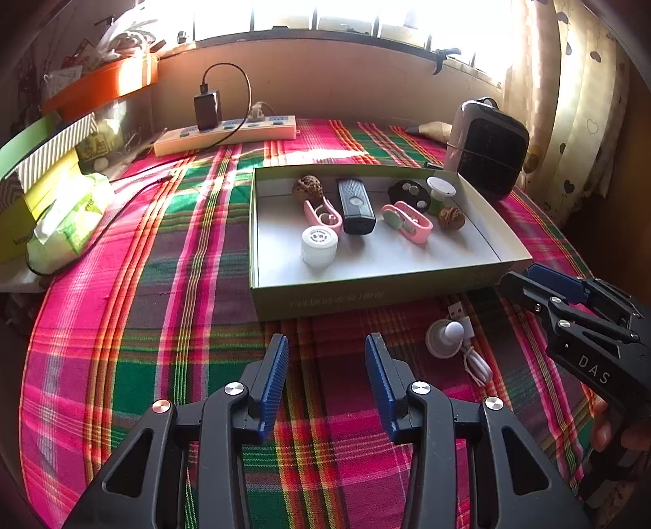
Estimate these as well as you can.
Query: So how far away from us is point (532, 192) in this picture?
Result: Around 39.1 centimeters.
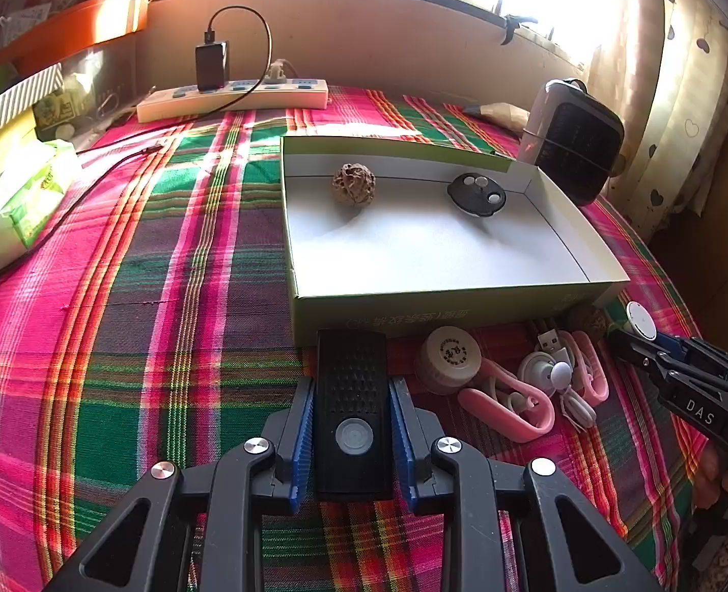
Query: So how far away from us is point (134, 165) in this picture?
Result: Around 21.5 centimeters.
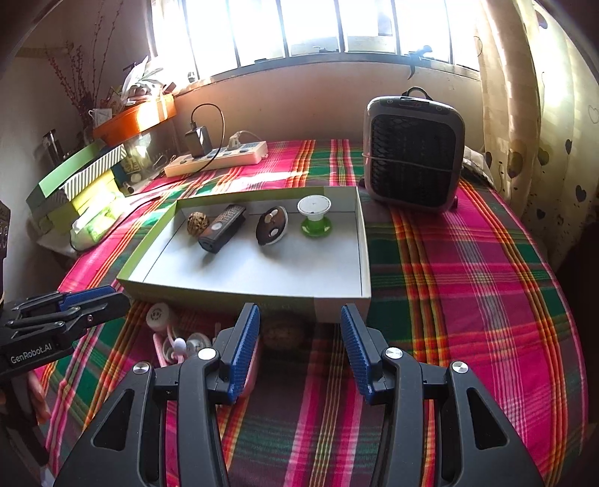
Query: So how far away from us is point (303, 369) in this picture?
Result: Around 14.7 centimeters.
